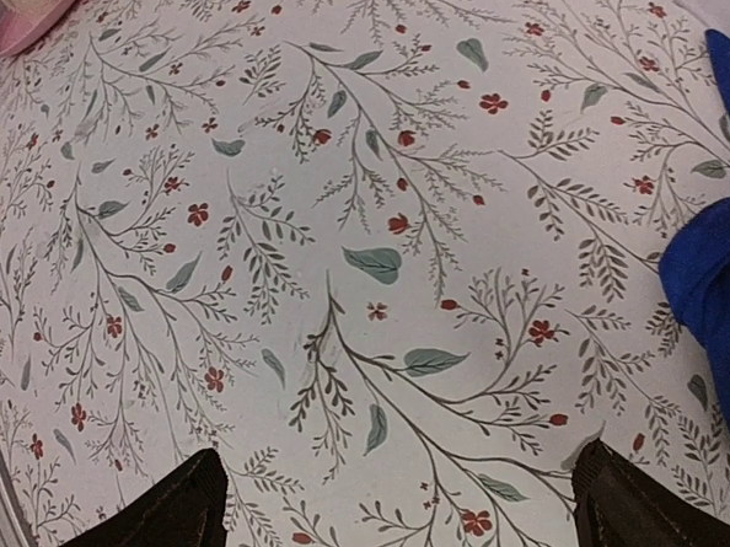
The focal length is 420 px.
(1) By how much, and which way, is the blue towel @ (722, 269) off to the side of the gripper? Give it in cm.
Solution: 17.2 right
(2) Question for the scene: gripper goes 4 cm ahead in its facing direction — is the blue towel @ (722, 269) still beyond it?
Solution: yep
